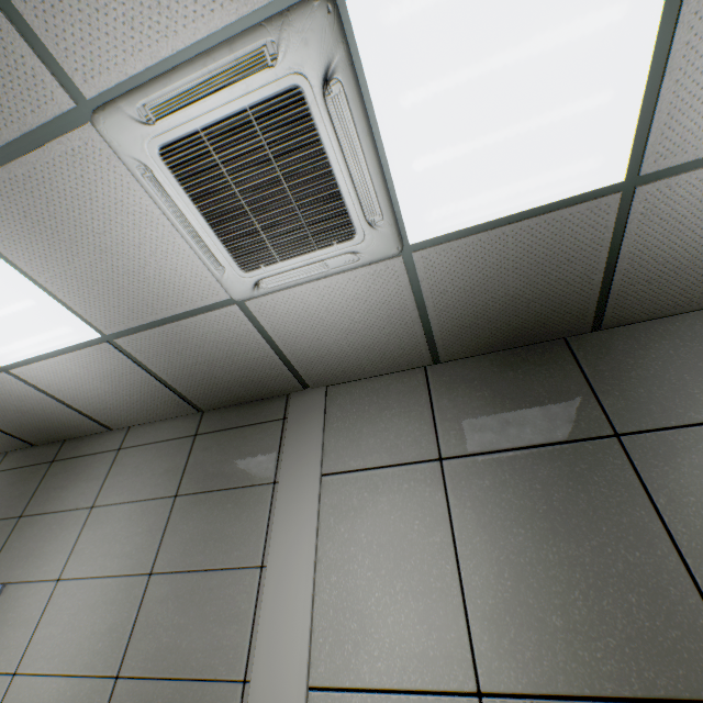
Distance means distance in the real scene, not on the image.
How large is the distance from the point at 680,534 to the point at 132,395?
3.48 meters

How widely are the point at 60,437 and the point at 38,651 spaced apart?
181 centimetres

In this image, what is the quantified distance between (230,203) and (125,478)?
2.49 metres

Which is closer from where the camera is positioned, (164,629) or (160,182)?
(160,182)

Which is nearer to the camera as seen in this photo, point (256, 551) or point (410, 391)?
point (256, 551)

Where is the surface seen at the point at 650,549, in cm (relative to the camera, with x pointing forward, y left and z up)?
(153, -130, -86)

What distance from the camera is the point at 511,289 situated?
1983 millimetres

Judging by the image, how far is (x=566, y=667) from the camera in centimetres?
140

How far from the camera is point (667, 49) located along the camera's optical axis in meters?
1.21

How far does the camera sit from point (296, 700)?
160 centimetres

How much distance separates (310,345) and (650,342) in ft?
6.80

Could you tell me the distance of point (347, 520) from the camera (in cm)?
205

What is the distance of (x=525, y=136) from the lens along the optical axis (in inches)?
55.1

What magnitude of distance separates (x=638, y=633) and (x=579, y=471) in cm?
65

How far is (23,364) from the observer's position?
8.36 feet

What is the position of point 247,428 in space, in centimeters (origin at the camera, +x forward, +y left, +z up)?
(274, 81, -60)

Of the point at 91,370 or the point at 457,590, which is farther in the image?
the point at 91,370

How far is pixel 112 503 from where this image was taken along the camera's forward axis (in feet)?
8.97

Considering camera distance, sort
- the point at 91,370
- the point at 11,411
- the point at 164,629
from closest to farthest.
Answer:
the point at 164,629, the point at 91,370, the point at 11,411

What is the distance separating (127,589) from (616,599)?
8.84 ft

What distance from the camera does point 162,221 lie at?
168 centimetres

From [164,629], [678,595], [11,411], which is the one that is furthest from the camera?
[11,411]

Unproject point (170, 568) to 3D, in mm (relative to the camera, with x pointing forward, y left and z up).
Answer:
(2230, 1147, -1377)
